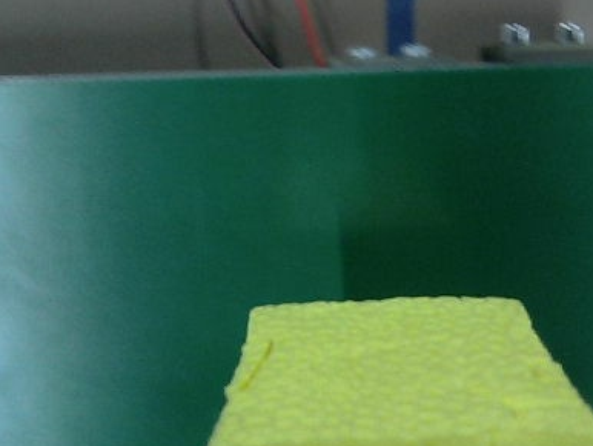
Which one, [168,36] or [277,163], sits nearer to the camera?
[277,163]

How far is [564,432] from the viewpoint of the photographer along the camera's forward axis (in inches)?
4.21

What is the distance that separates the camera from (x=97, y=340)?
20.0 cm

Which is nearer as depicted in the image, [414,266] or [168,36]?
[414,266]

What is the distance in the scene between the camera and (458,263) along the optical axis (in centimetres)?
19.2

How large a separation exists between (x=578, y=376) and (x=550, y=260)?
0.034 m

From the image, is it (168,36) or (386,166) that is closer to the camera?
(386,166)

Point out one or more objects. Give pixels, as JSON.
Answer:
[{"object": "block", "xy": [407, 419]}]

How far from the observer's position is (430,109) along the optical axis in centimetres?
18.2

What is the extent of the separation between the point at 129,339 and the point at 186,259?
0.091ft

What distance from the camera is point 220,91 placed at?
183mm

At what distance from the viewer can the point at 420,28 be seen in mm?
245

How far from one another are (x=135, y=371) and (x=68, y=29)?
0.122m

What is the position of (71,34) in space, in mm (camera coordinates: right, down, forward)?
(-78, -66, 248)

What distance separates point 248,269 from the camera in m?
0.195

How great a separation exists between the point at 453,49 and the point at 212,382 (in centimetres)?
13.9

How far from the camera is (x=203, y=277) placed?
0.195 metres

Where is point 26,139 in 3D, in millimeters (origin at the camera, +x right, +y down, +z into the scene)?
(-70, -22, 188)
